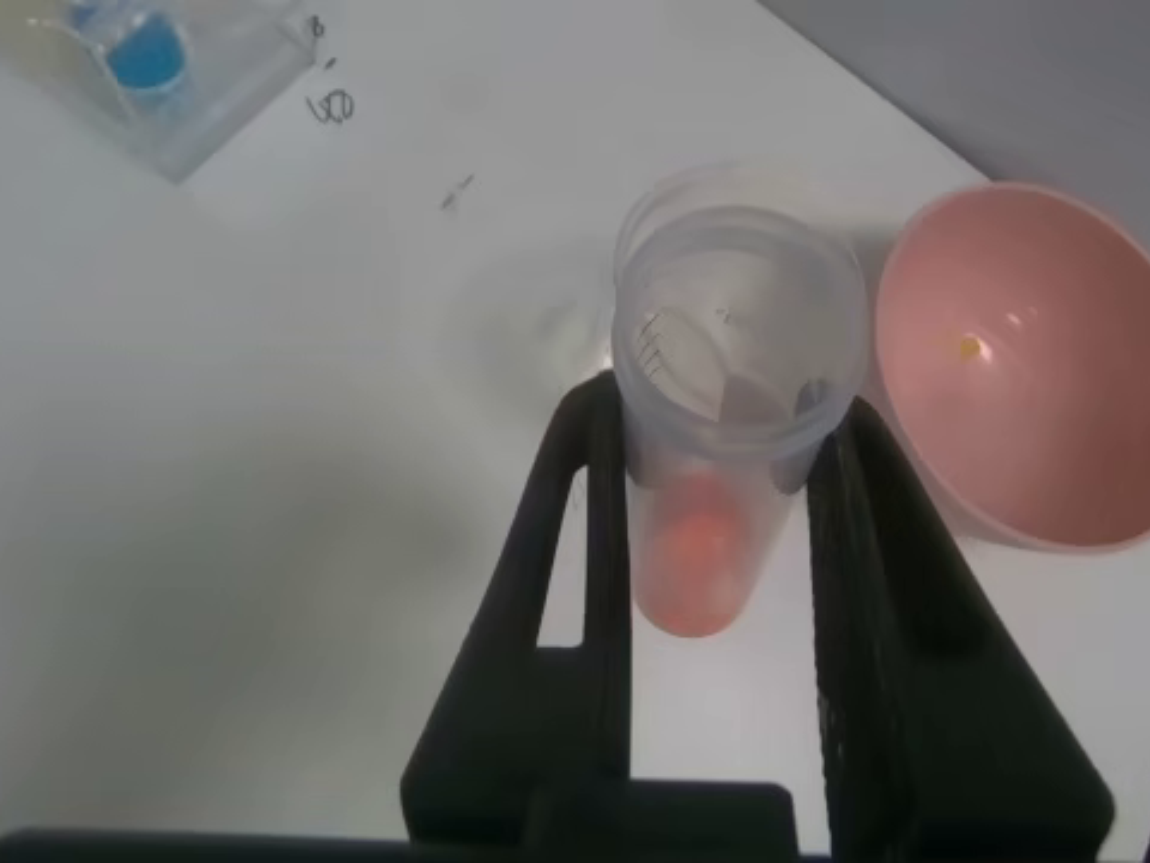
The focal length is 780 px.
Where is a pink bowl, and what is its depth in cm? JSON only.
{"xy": [1040, 346], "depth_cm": 35.2}
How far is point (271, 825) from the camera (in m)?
0.256
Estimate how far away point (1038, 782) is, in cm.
6.7
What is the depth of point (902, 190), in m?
0.390
